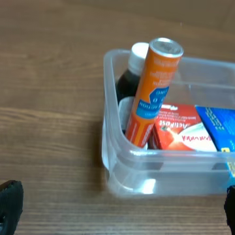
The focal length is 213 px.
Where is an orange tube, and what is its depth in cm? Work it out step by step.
Location: (152, 91)
Opposite edges: (138, 86), (165, 97)
Size in pixels = √((165 − 138)² + (97 − 86)²) = 29 px
Real size ≈ 2.5 cm
Distance from the camera = focal length × real size ÷ size in pixels = 213 × 2.5 ÷ 29 = 18.4 cm
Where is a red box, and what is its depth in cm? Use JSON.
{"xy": [181, 133], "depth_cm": 25.4}
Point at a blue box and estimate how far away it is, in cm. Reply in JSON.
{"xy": [233, 133], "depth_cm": 26.9}
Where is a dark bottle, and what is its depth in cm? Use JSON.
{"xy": [132, 72], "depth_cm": 21.0}
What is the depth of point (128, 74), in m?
0.219
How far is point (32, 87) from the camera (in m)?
0.303
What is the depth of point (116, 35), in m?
0.456
